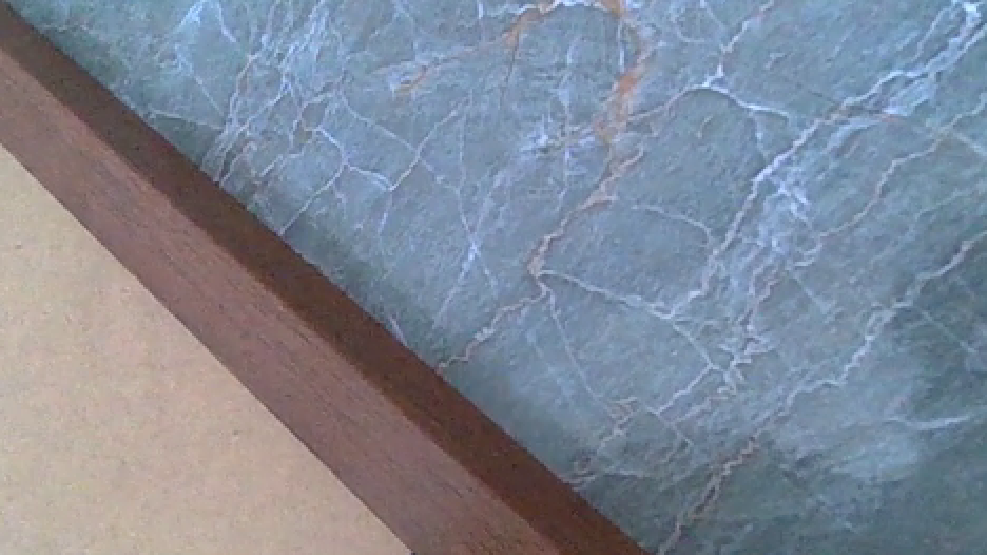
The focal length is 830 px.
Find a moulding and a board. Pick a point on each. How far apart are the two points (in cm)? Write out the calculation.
Moulding: at (502, 528), depth ≈ 10.2 cm
Board: at (397, 444), depth ≈ 10.9 cm
Difference in the image plane ≈ 1.7 cm
Depth difference = 10.9 - 10.2 = 0.7 cm
Distance = √(difference in the image plane² + depth difference²) = √(1.7² + 0.7²) = 1.8 cm
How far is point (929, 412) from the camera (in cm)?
9.3
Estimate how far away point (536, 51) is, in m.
0.114
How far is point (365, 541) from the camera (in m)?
0.132
